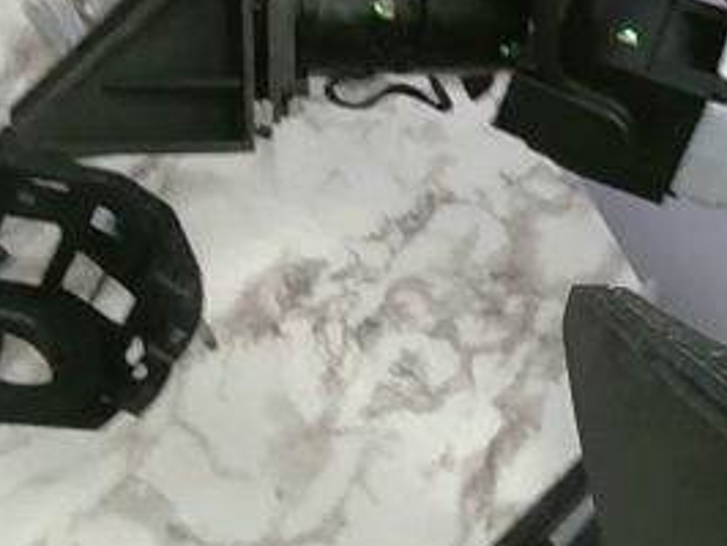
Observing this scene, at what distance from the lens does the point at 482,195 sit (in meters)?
0.812

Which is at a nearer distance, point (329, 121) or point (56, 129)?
point (56, 129)

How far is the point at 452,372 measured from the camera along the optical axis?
72.9cm

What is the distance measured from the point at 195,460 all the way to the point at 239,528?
0.044 m

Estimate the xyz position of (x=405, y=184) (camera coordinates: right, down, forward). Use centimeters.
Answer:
(2.9, -6.4, 76.2)

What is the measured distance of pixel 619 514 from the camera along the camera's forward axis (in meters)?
0.130

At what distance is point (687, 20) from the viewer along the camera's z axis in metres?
0.410

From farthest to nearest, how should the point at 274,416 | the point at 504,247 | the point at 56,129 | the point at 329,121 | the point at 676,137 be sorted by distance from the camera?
1. the point at 504,247
2. the point at 329,121
3. the point at 274,416
4. the point at 676,137
5. the point at 56,129

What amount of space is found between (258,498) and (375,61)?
296 millimetres

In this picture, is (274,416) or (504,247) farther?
(504,247)

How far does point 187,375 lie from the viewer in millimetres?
599

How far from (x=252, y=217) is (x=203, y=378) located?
11.3 cm

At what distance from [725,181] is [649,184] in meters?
0.028

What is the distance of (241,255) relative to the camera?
650 mm

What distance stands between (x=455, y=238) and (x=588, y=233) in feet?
0.516

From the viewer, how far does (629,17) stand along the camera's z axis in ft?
1.323

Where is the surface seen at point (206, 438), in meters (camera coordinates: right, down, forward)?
(-0.087, 0.090, 0.593)

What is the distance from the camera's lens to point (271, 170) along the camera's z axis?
2.254 feet

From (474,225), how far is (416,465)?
19.7 cm

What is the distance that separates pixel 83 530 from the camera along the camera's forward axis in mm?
532

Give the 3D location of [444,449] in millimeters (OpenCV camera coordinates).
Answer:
(51, 111, 701)

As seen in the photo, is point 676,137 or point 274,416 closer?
point 676,137

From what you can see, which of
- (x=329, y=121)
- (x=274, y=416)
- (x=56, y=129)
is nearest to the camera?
(x=56, y=129)
